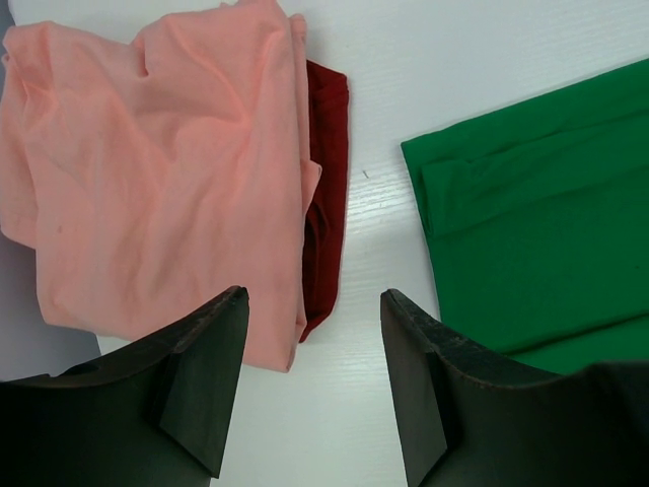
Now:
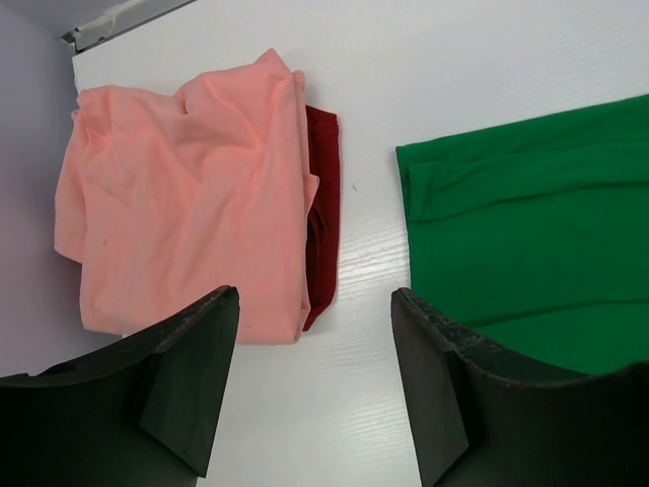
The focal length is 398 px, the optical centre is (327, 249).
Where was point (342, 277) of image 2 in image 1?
[345, 285]
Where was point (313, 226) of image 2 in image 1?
[313, 224]
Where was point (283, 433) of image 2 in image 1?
[273, 443]
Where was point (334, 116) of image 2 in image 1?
[343, 77]
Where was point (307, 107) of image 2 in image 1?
[309, 64]
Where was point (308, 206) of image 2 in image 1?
[307, 202]
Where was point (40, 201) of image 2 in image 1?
out of view
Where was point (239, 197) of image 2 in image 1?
[220, 187]
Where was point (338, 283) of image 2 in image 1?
[340, 290]
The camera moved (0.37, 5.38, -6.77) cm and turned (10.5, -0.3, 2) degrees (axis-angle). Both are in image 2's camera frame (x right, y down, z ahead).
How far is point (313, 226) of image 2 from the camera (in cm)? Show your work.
Match in image 1: (313, 224)
Lens distortion: small
With the camera's turn undone = (313, 224) rotated by (-10.5, 0.3, -2) degrees = (315, 298)
Shift in y = 298 − 226 = 72 px
Pixels from centre = 298 − 249 = 49 px
Depth = (focal length × move down − pixels from centre × move ahead) / shift = (398 × 5.38 − 49 × (-6.77)) / 72 = (2141.24 − (-331.73)) / 72 = 2472.97 / 72 = 34.3 cm
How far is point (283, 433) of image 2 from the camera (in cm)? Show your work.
Match in image 1: (273, 443)
Lens distortion: small
With the camera's turn undone = (273, 443) rotated by (-10.5, 0.3, -2) degrees = (278, 545)
Shift in y = 545 − 433 = 112 px
Pixels from centre = 545 − 249 = 296 px
Depth = (focal length × move down − pixels from centre × move ahead) / shift = (398 × 5.38 − 296 × (-6.77)) / 112 = (2141.24 − (-2003.92)) / 112 = 4145.16 / 112 = 37.0 cm
